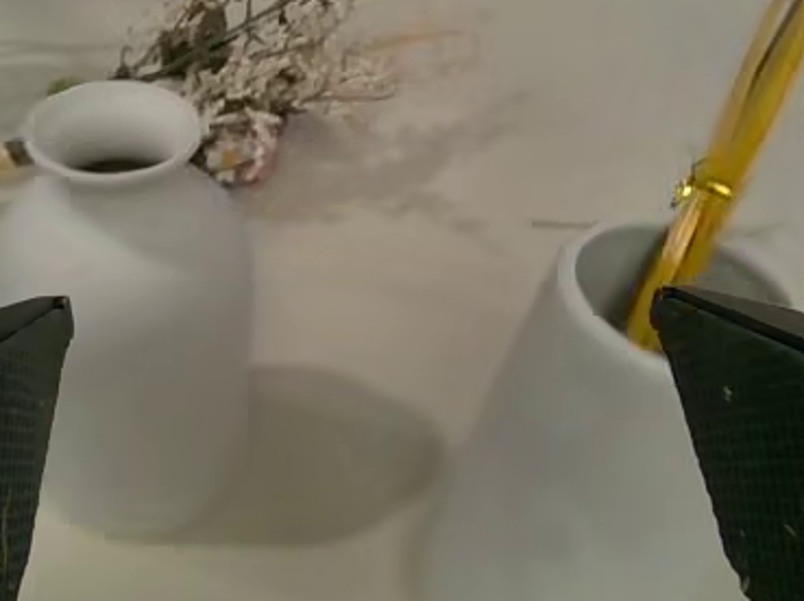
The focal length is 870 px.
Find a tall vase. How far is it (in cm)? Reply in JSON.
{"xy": [118, 229], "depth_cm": 22.0}
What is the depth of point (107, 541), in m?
0.28
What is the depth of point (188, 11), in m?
0.40
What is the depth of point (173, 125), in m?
0.23
